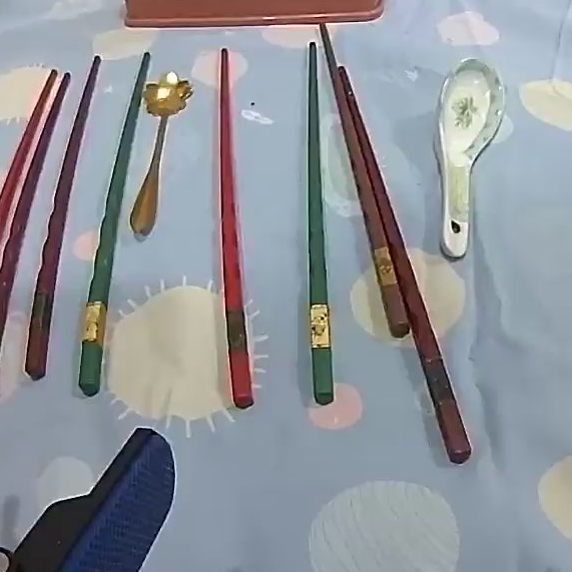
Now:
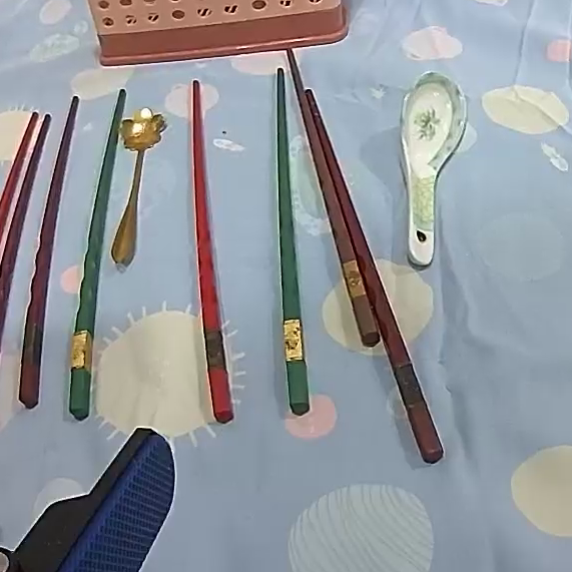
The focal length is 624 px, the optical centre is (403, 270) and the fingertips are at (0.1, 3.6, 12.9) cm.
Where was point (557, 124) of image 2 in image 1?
out of view
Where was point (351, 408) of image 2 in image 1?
[377, 400]
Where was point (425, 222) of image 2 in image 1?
[460, 212]
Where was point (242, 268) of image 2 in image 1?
[268, 247]
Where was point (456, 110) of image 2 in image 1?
[494, 99]
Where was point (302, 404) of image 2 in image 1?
[326, 393]
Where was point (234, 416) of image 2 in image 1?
[255, 402]
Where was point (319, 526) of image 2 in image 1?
[341, 521]
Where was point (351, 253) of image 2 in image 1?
[382, 239]
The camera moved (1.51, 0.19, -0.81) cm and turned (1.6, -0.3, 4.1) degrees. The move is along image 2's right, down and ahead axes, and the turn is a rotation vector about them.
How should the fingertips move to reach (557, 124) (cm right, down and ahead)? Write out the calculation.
Same point in image 1: out of view, so can't triangulate
Estimated depth ≈ 33.8 cm
Right of the camera ≈ 8.7 cm
Down from the camera ≈ -8.3 cm
From the fingertips = (right, down, depth) − fingertips = (8.7, -8.3, 33.8) − (0.1, 3.6, 12.9) = (8.6, -11.9, 20.9) cm
Between the fingers? no
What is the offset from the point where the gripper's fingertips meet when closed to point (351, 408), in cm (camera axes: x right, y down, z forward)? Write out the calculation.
Same point in image 1: (377, 400)
Lens distortion: small
Without the rotation = (377, 400) rotated by (-1.6, 0.3, -4.1) degrees = (390, 420)
Shift in x = 390 − 351 = 39 px
Pixels from centre = 390 − 403 = -13 px
Depth = (focal length × move right − pixels from centre × move ahead) ÷ shift = (624 × 1.51 − (-13) × (-0.81)) ÷ 39 = (942.24 − 10.53) ÷ 39 = 931.71 ÷ 39 = 23.9 cm
Right of the camera = (x − centre x) × depth ÷ focal length = (351 − 403) × 23.9 ÷ 624 = -2.0 cm
Down from the camera = (y − centre y) × depth ÷ focal length = (408 − 270) × 23.9 ÷ 624 = 5.3 cm
From the fingertips = (right, down, depth) − fingertips = (-2.0, 5.3, 23.9) − (0.1, 3.6, 12.9) = (-2.1, 1.7, 11.0) cm
Between the fingers? no
